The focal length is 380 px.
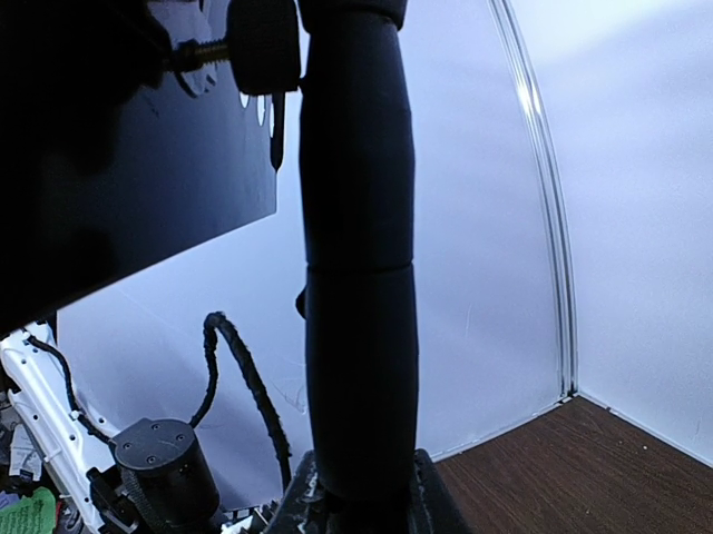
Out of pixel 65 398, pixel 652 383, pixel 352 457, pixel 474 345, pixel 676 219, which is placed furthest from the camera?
pixel 474 345

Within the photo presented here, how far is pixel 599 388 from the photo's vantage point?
58.5 centimetres

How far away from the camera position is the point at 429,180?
57.9 centimetres

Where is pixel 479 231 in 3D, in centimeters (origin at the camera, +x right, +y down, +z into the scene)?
(19.5, -5.4, 60.7)

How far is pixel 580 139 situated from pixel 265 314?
574 millimetres

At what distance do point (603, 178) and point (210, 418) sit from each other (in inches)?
28.99

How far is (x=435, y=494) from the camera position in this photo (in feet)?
0.219

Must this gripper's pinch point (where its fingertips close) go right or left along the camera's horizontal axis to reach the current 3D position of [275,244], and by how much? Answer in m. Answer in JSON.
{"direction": "left", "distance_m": 0.126}

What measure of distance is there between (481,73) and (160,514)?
0.715m

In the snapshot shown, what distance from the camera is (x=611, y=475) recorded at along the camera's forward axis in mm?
398

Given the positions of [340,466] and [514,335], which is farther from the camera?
[514,335]

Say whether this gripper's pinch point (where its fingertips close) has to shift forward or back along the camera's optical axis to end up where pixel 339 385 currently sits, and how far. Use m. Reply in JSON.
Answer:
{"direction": "back", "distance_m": 0.029}

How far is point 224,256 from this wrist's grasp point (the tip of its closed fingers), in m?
0.485

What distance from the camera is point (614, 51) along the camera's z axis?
0.396 metres

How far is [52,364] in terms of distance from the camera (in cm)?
26.3

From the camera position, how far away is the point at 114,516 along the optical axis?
0.672ft

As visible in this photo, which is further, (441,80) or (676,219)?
(441,80)

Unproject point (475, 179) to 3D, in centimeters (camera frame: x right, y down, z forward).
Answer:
(18.7, -14.0, 59.5)

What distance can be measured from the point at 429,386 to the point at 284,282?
301mm

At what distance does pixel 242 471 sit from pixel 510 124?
0.765 m

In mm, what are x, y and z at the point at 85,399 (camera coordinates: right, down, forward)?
(-255, 125, 269)

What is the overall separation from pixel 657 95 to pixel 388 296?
53.2cm

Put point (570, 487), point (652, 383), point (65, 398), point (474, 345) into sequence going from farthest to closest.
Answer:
point (474, 345) > point (652, 383) > point (570, 487) > point (65, 398)

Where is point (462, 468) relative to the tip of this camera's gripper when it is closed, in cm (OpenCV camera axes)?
(15.8, 26.9, 43.1)

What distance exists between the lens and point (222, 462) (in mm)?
556

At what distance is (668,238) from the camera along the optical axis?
39.7cm

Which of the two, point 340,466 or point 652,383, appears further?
point 652,383
